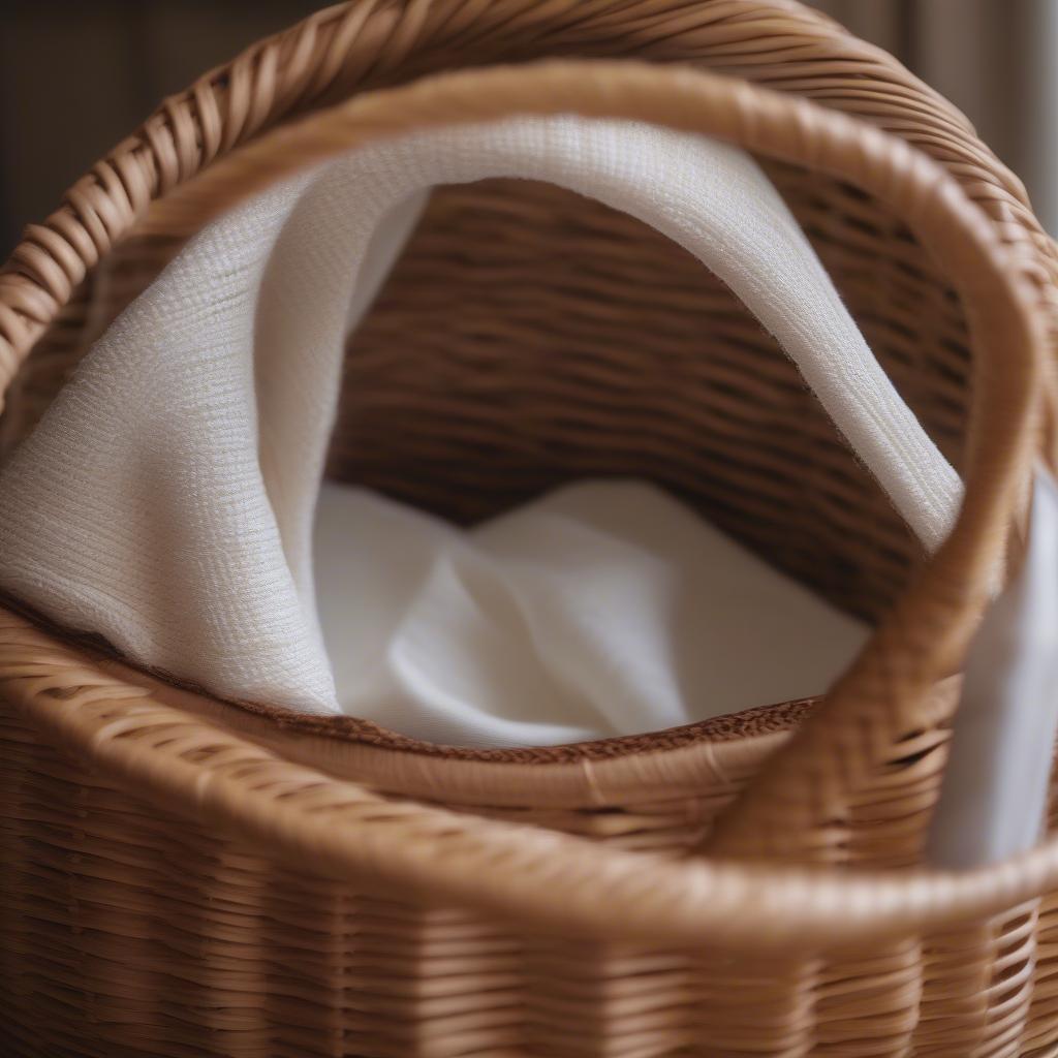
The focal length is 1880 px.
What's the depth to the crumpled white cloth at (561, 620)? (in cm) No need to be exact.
about 57 cm
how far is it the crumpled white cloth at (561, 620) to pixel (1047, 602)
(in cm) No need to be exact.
about 20 cm
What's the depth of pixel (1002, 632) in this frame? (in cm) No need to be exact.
about 40 cm
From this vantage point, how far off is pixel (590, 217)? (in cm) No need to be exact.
about 66 cm
